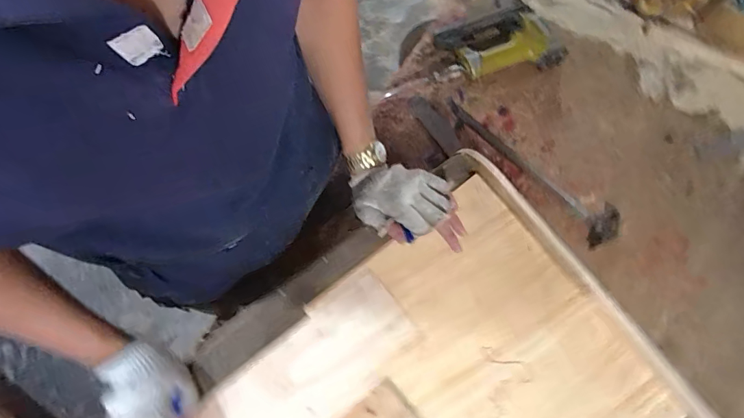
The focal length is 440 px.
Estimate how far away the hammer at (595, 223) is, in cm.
70.2
